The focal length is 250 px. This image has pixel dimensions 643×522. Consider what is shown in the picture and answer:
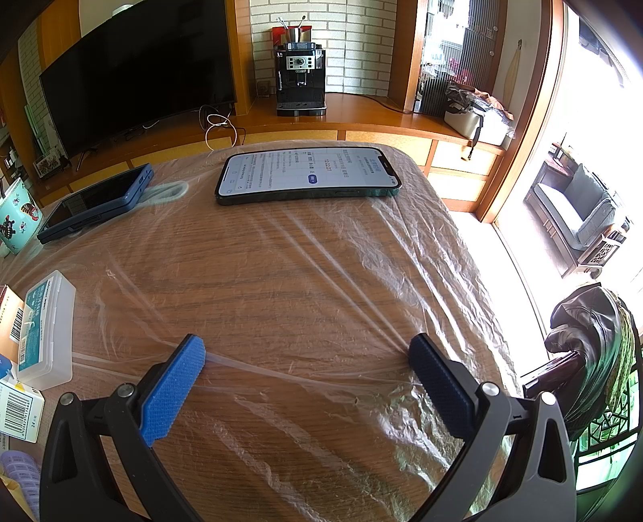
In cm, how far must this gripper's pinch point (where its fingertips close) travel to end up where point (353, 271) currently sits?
4.4

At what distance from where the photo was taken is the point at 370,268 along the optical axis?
0.138m

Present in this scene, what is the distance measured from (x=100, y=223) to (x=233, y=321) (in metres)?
0.176

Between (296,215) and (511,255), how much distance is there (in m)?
1.573

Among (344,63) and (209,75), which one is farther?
(344,63)

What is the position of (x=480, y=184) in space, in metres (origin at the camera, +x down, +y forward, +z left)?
(-0.514, 1.151, -1.024)

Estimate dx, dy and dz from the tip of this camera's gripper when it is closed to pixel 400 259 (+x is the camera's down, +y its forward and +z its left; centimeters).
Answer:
(-4.3, 1.3, -5.4)

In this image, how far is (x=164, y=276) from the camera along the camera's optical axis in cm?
13.6

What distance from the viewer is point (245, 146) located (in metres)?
0.221

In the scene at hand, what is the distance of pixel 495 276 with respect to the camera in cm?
106.8

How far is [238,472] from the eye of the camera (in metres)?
0.077

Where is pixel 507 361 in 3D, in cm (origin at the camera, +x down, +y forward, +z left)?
(5.2, 10.0, -11.4)

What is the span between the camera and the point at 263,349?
0.112m

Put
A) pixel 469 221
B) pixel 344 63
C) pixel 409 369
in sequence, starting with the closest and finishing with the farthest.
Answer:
pixel 409 369 → pixel 344 63 → pixel 469 221

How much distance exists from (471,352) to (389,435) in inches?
2.45

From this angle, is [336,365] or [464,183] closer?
[336,365]

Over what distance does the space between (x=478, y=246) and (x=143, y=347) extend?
1.533 metres

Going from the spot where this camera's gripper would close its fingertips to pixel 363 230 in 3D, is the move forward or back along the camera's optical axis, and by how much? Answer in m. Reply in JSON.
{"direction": "forward", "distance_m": 0.027}

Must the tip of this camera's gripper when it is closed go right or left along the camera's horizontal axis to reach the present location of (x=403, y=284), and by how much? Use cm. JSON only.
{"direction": "right", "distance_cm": 5.2}

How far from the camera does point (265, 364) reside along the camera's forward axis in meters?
0.108

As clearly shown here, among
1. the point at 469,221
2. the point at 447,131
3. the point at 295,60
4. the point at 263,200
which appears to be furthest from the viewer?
the point at 469,221

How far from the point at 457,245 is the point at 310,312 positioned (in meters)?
0.113

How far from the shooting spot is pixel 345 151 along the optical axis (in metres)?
0.204

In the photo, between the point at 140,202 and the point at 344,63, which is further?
the point at 344,63

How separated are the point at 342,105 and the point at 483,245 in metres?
1.124

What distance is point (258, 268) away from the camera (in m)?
0.139

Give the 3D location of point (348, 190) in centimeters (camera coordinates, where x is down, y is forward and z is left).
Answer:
(-5.8, 17.2, -2.9)
